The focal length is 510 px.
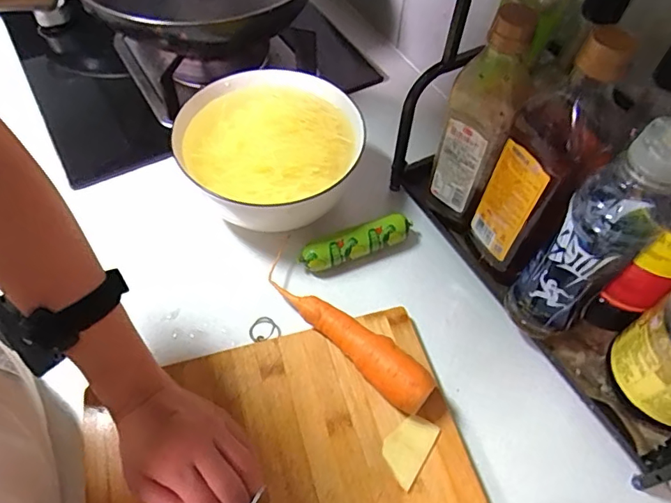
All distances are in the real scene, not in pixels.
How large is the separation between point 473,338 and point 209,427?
0.879ft

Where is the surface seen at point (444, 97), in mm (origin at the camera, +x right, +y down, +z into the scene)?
(152, -215, 706)

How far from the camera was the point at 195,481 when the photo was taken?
37.1 centimetres

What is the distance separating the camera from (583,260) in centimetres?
39.5

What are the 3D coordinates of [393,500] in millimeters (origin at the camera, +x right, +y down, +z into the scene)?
(47, 201, 408)

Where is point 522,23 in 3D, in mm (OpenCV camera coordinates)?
(139, -170, 377)

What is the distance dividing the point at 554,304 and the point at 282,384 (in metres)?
0.252

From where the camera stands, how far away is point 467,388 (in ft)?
1.581

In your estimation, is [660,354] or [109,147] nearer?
[660,354]

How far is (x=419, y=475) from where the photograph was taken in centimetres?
42.0

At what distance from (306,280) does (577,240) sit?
0.893 feet

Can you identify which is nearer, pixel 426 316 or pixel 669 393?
pixel 669 393

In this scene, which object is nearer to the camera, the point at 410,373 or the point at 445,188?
the point at 410,373

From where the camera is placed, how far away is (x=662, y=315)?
1.328 ft

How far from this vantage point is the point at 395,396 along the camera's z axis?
0.430 meters

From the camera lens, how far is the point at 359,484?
0.414 m

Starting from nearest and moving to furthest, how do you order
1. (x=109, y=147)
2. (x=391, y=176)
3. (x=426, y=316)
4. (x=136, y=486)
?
1. (x=136, y=486)
2. (x=426, y=316)
3. (x=391, y=176)
4. (x=109, y=147)

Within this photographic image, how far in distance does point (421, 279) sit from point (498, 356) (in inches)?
4.46

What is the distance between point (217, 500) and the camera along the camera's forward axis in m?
0.369

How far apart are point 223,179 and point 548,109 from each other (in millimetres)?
318

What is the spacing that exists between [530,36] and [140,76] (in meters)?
0.530

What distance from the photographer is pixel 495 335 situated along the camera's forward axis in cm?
50.8

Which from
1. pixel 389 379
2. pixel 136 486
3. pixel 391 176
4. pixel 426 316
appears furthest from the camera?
pixel 391 176
